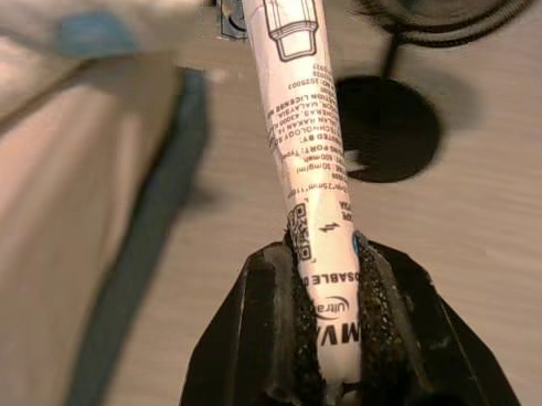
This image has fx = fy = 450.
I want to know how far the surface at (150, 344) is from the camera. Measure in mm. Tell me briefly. The surface at (150, 344) has a depth from the camera of 796 millimeters.
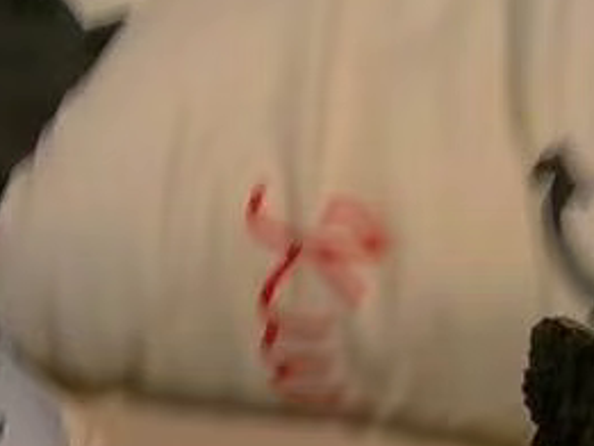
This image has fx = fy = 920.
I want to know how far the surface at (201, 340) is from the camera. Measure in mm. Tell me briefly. The surface at (201, 340) has a depth from the camera of 276 millimeters.
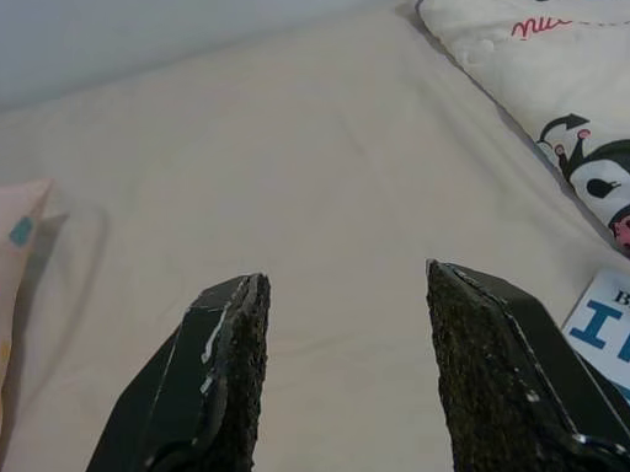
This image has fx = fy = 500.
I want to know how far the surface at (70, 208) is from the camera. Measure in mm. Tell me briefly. The surface at (70, 208) has a depth from the camera of 575 millimeters.
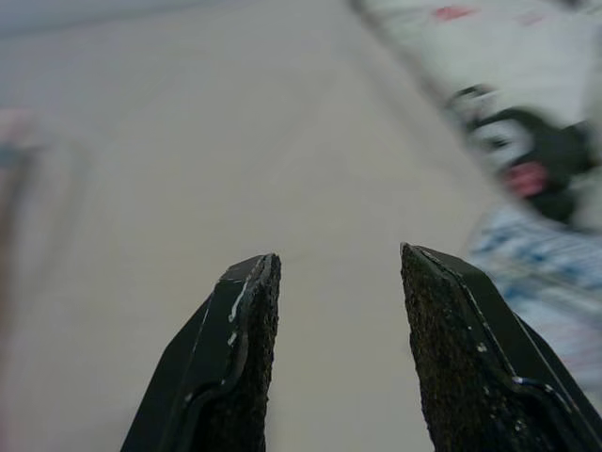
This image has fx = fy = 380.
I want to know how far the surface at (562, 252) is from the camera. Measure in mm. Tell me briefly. The surface at (562, 252) has a depth from the camera of 369 millimeters.
